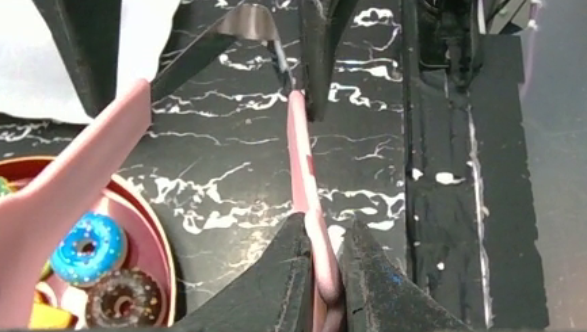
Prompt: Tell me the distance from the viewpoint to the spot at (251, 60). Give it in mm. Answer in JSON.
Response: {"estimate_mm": 660}

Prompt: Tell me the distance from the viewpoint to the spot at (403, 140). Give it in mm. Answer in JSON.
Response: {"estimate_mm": 600}

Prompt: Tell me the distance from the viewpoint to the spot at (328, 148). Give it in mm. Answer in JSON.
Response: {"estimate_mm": 603}

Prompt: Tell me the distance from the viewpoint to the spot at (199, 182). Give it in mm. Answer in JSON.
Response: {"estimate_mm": 599}

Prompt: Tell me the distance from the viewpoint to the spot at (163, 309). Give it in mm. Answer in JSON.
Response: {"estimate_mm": 524}

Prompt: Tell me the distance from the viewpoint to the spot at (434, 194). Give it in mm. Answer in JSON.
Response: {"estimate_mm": 572}

